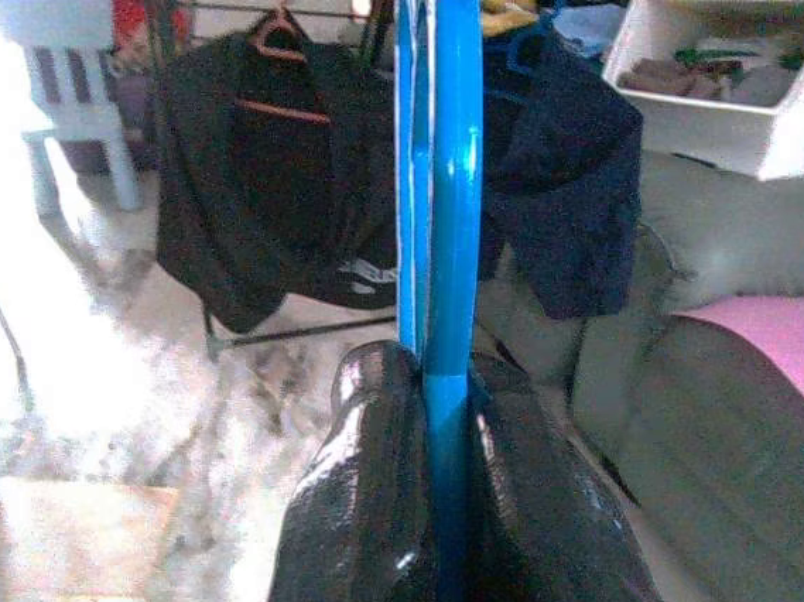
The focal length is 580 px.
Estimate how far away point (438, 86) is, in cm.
7.3
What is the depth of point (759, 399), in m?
0.747
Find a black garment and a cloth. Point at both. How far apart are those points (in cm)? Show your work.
Black garment: at (256, 190), depth ≈ 74.9 cm
Cloth: at (796, 352), depth ≈ 74.2 cm
Gap in the image plane ≈ 73.6 cm
Depth gap = 74.9 - 74.2 = 0.7 cm
Distance = √(gap in the image plane² + depth gap²) = √(73.6² + 0.7²) = 73.6 cm
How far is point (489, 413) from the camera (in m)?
0.073
